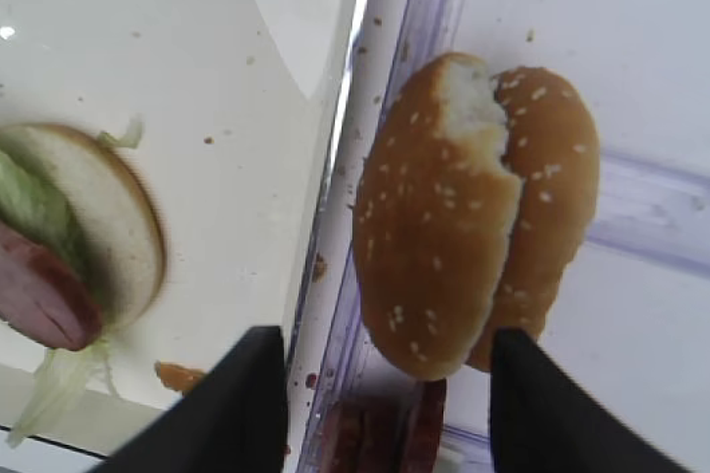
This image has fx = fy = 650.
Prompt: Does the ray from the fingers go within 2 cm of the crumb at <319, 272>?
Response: no

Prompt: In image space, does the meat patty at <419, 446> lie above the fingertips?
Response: no

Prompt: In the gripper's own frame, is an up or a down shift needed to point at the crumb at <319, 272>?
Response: down

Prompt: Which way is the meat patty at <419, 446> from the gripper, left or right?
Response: right

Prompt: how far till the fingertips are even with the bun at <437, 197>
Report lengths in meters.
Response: 0.030 m

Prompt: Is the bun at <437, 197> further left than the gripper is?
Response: no

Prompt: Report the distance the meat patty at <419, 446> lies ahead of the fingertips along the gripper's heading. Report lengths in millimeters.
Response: 75 mm

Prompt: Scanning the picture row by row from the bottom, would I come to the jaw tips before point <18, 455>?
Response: no

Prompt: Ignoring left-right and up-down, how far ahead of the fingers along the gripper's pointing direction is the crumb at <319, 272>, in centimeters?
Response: 12.6 cm

